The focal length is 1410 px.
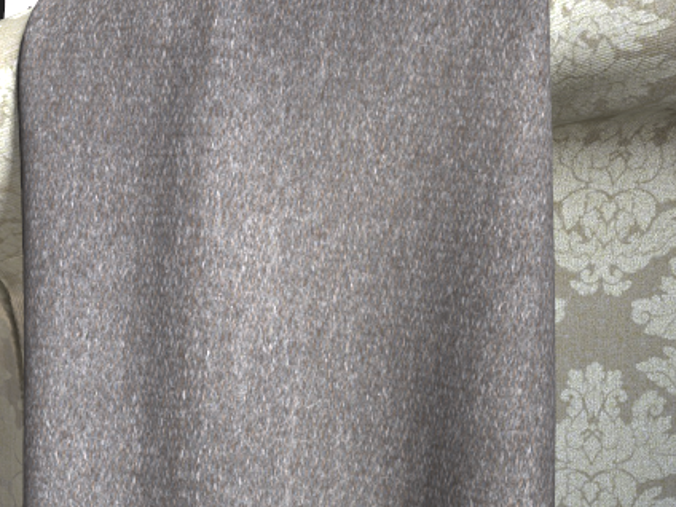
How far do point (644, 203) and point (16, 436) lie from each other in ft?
1.95

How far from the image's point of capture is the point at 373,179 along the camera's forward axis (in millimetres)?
1016

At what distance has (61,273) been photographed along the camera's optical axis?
3.34 feet

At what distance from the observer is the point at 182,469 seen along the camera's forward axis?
100 cm

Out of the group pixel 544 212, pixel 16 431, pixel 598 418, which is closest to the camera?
pixel 544 212

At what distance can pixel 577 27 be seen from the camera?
1012mm

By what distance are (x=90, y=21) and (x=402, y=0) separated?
237mm

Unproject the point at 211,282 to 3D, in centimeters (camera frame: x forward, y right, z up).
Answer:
(100, -9, -2)

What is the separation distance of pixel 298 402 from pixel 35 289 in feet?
0.68

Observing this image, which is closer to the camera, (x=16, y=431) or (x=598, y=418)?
(x=598, y=418)

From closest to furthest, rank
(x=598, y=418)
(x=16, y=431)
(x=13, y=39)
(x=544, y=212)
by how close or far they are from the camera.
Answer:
(x=544, y=212)
(x=13, y=39)
(x=598, y=418)
(x=16, y=431)

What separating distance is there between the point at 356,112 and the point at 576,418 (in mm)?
353

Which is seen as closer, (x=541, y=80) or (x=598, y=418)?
(x=541, y=80)

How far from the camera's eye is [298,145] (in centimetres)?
102

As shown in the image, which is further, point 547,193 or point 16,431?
point 16,431

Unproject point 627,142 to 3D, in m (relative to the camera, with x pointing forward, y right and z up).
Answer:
(1.15, 0.23, 0.09)

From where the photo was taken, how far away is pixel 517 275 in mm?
967

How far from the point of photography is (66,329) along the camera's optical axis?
1014 mm

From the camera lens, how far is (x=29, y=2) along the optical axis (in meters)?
5.84

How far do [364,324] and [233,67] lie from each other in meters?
0.21

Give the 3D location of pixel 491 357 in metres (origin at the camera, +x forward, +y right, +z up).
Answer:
(0.97, 0.10, -0.07)

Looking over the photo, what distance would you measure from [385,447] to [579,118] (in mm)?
300

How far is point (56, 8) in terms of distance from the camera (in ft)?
3.53
